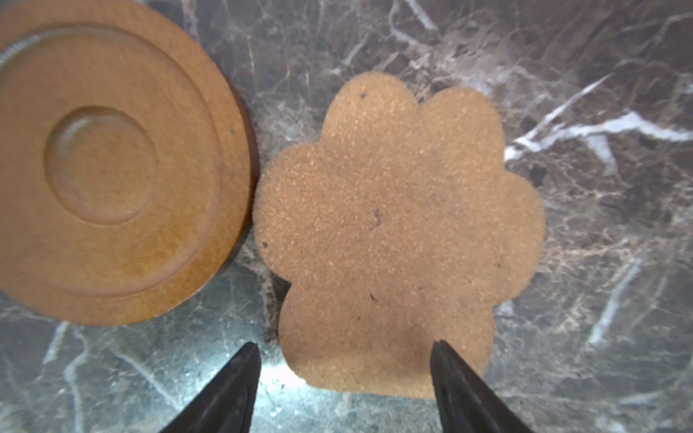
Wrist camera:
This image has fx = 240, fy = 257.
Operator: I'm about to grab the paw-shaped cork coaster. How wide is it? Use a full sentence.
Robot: A grasp on the paw-shaped cork coaster requires a jaw opening of about 114 millimetres.
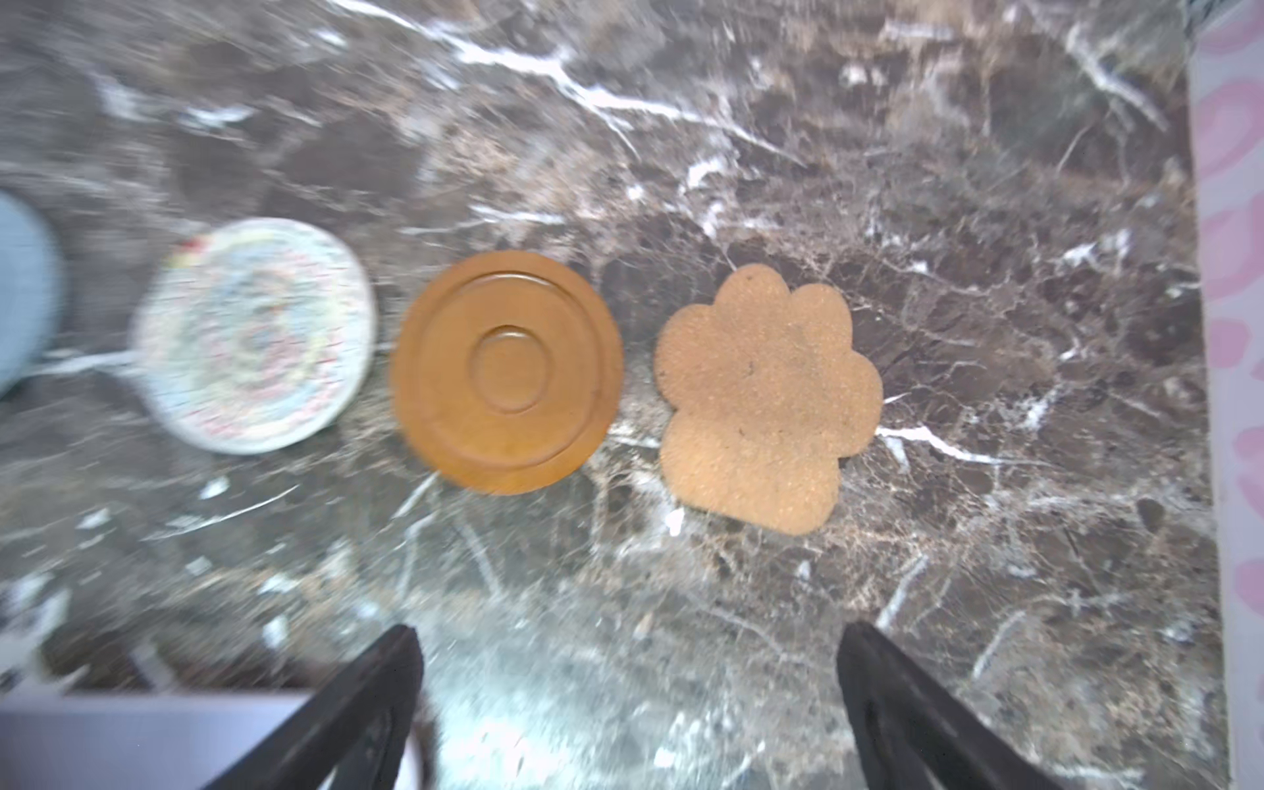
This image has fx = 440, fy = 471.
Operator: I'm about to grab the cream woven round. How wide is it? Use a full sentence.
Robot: A grasp on the cream woven round requires a jaw opening of about 109 millimetres.
